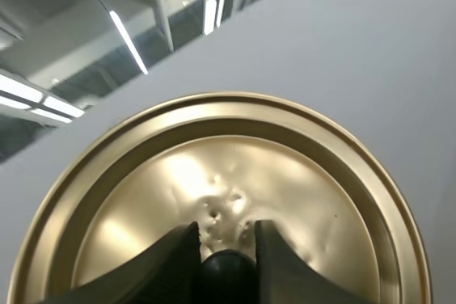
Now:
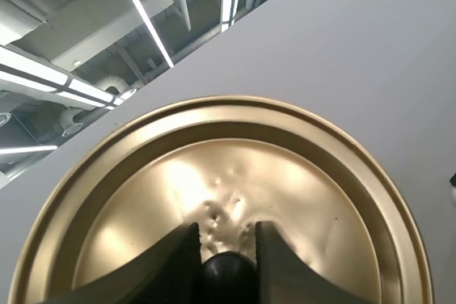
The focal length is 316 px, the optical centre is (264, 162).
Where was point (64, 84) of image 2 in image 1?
[38, 101]
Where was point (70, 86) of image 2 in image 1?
[45, 103]
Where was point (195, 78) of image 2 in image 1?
[161, 88]
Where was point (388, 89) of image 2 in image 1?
[359, 102]
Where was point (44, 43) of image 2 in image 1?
[19, 59]
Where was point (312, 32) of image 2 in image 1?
[282, 45]
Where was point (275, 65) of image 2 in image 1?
[245, 76]
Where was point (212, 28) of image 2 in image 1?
hidden
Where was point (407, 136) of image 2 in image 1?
[379, 149]
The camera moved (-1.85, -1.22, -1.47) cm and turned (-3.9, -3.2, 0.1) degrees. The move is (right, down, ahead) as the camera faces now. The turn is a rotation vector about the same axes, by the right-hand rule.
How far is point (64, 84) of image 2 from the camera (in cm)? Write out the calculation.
Match in image 1: (38, 101)
Lens distortion: small
With the camera's turn undone = (38, 101) rotated by (3.9, 3.2, -0.1) degrees = (60, 81)
Parallax in x = 60 - 64 = -4 px, too small to triangulate
Estimated depth ≈ 261.6 cm
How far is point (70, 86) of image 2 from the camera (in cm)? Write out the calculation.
Match in image 1: (45, 103)
Lens distortion: small
With the camera's turn undone = (45, 103) rotated by (3.9, 3.2, -0.1) degrees = (67, 83)
Parallax in x = 67 - 70 = -3 px, too small to triangulate
Estimated depth ≈ 271.5 cm
